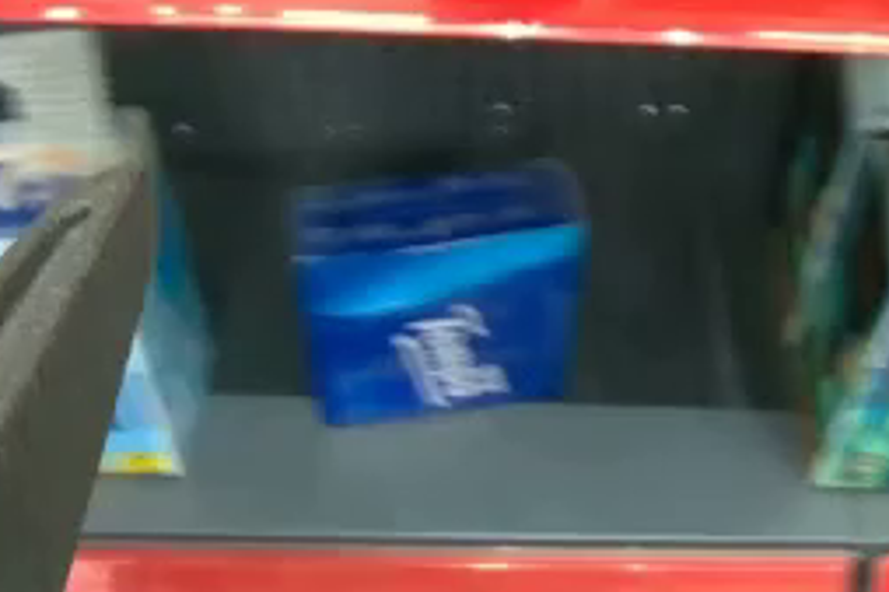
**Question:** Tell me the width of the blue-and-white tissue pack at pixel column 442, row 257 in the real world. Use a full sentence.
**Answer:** Measured across, the blue-and-white tissue pack at pixel column 442, row 257 comes to 0.146 m.

